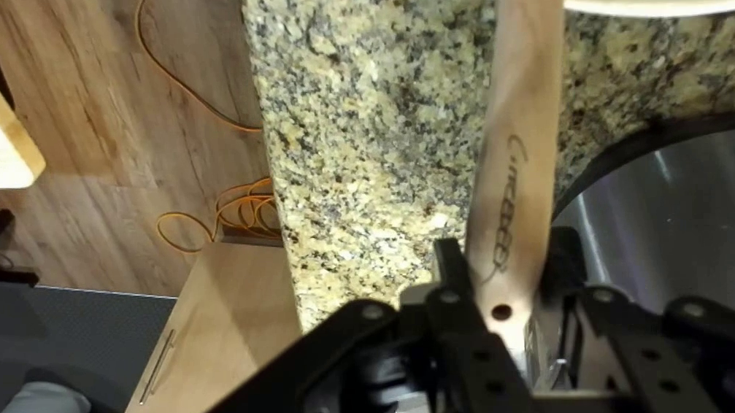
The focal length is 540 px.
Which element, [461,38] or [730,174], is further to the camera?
[461,38]

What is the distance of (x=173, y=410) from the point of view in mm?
1310

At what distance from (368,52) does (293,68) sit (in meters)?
0.05

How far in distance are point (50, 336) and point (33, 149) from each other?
2466 millimetres

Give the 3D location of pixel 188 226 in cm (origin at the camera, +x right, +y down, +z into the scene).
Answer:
(-59.9, 6.9, 184.7)

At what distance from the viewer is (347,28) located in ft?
1.08

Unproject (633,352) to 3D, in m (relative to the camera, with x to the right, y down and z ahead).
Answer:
(0.049, 0.027, 0.095)

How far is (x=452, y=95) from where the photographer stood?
0.35 metres

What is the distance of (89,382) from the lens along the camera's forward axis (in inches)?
109.47

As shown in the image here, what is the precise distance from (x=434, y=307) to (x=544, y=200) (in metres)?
0.05

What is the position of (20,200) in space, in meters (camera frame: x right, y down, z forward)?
(-1.154, -0.019, 1.874)

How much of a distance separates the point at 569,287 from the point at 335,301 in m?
0.41

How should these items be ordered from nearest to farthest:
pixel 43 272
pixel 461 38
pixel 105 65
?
pixel 461 38, pixel 105 65, pixel 43 272

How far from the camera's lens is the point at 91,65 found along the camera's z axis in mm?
1450

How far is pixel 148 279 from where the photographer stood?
2.10 metres

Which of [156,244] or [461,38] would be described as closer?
[461,38]

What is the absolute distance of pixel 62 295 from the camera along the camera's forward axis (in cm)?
223.7

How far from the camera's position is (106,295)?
86.43 inches

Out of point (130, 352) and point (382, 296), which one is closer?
point (382, 296)

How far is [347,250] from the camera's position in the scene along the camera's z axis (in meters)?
0.47

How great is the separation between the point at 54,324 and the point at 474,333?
2728mm

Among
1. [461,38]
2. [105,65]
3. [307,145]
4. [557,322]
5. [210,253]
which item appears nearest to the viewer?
[557,322]

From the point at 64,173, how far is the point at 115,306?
70.9cm
